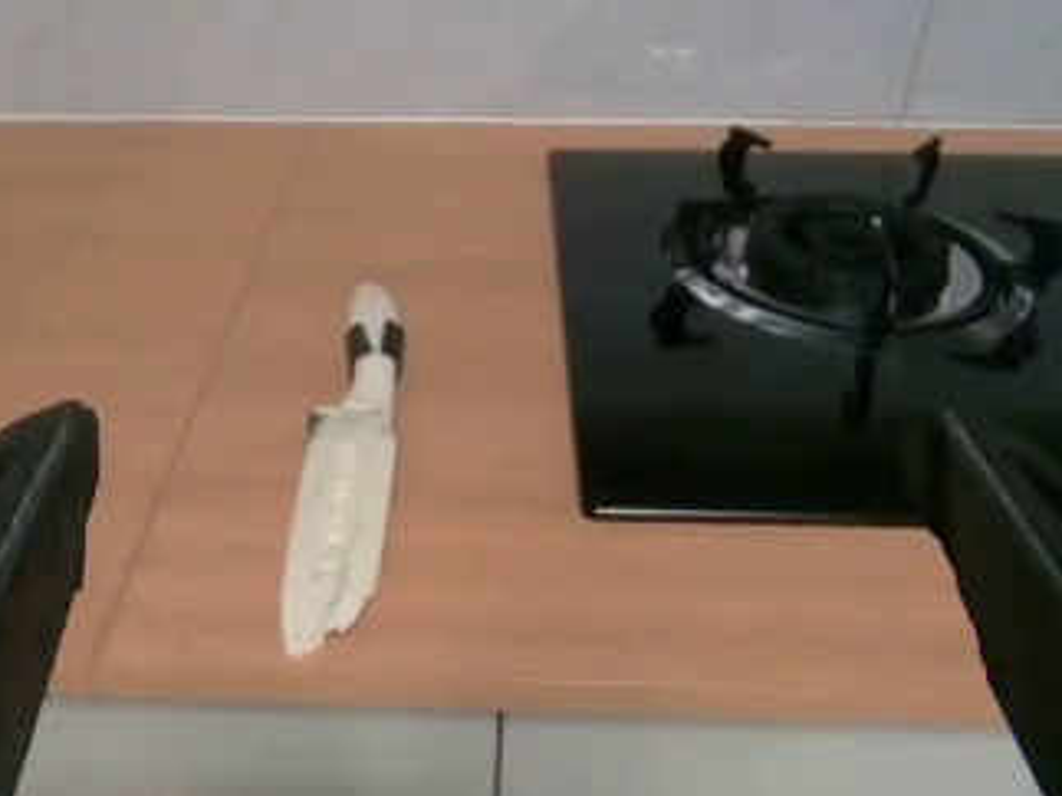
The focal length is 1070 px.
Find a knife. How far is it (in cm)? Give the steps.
Pixel: (350, 455)
Edge pixels: (304, 466), (392, 479)
Size in pixels = sqrt((392 - 304)^2 + (479 - 466)^2) = 89 px
Actual size ≈ 4.1 cm
Depth = focal length * actual size / size in pixels = 1070 * 4.1 / 89 = 49.3 cm
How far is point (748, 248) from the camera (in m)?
0.636
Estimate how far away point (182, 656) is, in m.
0.411
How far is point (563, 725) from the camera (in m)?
0.408
